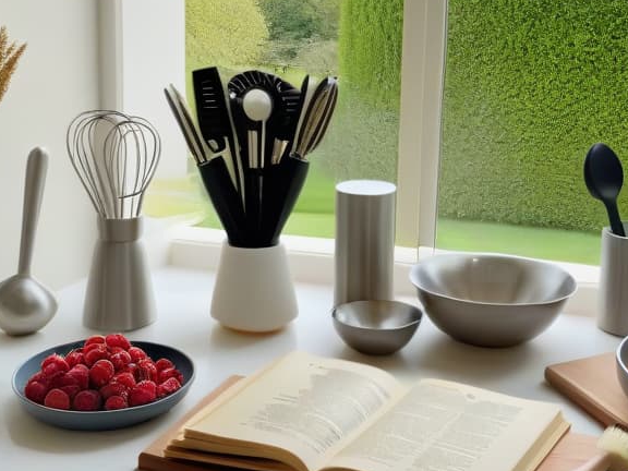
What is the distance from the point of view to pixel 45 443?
107 centimetres

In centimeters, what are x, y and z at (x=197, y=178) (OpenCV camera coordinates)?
(-22, -11, 187)

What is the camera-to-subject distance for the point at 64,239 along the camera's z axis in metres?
1.64

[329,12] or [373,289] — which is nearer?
[373,289]

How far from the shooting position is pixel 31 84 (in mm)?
1538

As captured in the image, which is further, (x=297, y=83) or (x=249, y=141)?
(x=297, y=83)

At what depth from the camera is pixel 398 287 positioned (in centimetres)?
165

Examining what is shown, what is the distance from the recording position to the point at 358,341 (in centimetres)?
132

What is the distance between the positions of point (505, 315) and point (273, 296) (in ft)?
1.10

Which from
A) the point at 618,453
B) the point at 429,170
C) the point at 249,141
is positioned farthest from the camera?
the point at 429,170

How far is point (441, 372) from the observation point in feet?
4.19

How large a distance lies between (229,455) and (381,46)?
0.89 m

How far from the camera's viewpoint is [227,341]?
1.40 meters

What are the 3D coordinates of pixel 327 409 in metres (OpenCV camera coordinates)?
(0.02, 0.19, 1.06)

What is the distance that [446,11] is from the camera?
63.0 inches

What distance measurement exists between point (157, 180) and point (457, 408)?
0.94 metres

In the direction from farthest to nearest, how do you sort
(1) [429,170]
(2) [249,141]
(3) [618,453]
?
(1) [429,170]
(2) [249,141]
(3) [618,453]

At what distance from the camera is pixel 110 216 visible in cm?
153

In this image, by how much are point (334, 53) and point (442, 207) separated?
33cm

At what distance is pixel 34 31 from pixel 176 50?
1.17 ft

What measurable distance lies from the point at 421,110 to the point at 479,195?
7.7 inches

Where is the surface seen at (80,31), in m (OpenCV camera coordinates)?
(-0.39, -0.34, 1.65)

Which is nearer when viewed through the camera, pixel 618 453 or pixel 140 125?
pixel 618 453
